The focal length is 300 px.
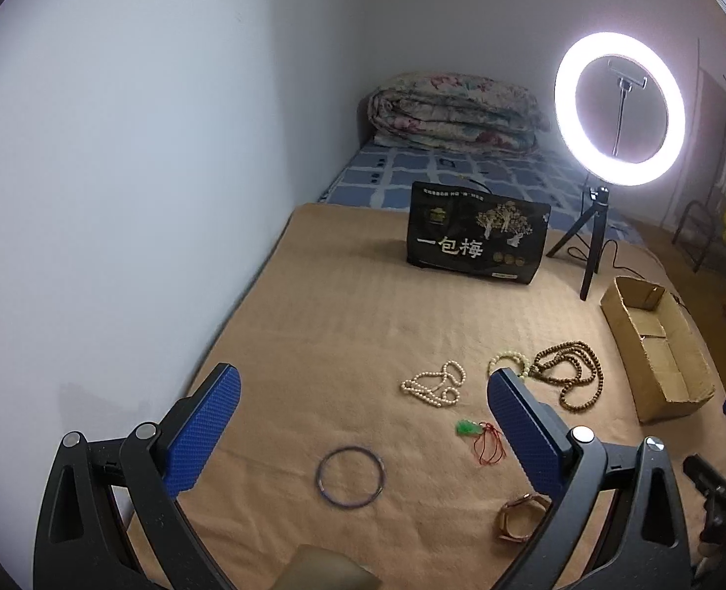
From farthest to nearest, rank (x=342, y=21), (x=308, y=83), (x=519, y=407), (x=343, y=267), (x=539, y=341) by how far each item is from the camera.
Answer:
(x=342, y=21), (x=308, y=83), (x=343, y=267), (x=539, y=341), (x=519, y=407)

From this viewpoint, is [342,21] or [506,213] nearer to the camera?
[506,213]

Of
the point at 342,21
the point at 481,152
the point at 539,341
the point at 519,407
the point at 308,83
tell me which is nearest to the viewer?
the point at 519,407

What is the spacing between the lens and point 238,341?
0.400m

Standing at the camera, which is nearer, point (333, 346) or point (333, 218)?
point (333, 346)

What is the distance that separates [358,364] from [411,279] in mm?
186

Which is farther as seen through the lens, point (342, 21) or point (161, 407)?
point (342, 21)

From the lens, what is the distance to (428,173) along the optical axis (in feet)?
2.902

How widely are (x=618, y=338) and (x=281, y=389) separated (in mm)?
515

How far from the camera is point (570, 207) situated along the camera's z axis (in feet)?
2.499

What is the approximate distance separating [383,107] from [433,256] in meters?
0.810

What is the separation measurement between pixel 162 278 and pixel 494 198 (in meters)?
0.475

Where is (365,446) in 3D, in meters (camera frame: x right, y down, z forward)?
(0.003, 0.164, 0.300)

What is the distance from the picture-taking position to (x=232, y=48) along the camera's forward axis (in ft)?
0.987

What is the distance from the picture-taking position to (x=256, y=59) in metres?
0.364

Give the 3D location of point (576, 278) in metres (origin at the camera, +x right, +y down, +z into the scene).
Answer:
(0.422, -0.028, 0.494)

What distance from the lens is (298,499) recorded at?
0.837 ft

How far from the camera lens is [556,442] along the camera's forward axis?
0.063 m

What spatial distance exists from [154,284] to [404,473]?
34.4 cm

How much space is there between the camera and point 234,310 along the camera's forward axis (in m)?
0.468

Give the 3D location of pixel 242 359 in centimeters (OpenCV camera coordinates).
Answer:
(-16.0, 8.7, 37.8)

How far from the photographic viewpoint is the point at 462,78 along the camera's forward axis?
90.8cm

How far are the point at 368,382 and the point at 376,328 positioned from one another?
0.289 feet
